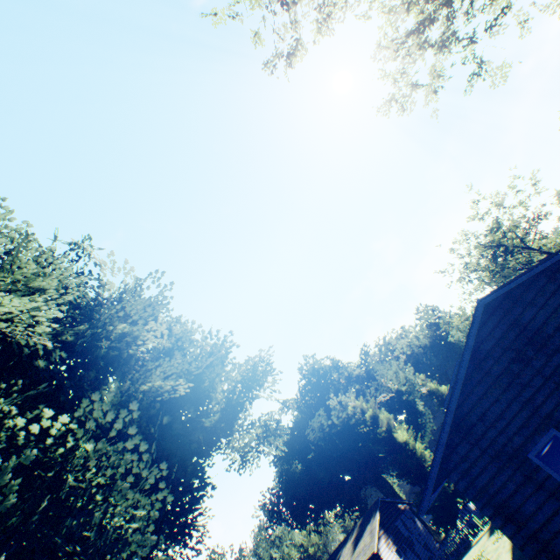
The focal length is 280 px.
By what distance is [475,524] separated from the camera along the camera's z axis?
23.6m

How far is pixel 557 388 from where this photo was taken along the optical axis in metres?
7.78

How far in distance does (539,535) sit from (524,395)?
3.41 m

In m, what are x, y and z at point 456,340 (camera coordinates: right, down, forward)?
(49.27, 16.99, 78.25)

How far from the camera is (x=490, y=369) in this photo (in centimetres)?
877

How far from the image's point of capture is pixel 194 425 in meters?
23.6

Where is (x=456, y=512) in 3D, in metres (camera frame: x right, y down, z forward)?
(17.34, 22.84, 27.53)

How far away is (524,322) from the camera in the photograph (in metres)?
8.60

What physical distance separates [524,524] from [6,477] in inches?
664

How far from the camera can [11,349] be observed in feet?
55.1

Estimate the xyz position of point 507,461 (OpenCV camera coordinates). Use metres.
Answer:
(6.46, 5.17, 7.97)

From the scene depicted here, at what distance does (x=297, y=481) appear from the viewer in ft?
126

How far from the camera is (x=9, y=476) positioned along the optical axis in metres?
10.4

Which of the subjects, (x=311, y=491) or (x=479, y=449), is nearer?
(x=479, y=449)

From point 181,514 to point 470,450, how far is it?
29.1 m

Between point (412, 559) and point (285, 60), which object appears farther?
point (412, 559)

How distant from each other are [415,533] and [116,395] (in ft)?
108

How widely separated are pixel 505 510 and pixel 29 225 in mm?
28732

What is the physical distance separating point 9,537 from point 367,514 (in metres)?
27.8

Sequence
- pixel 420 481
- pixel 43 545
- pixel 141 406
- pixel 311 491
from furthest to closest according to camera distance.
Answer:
pixel 311 491 → pixel 420 481 → pixel 141 406 → pixel 43 545

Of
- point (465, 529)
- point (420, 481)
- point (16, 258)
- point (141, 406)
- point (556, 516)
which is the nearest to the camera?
point (556, 516)

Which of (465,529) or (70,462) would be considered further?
(465,529)

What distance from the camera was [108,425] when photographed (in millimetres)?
16828
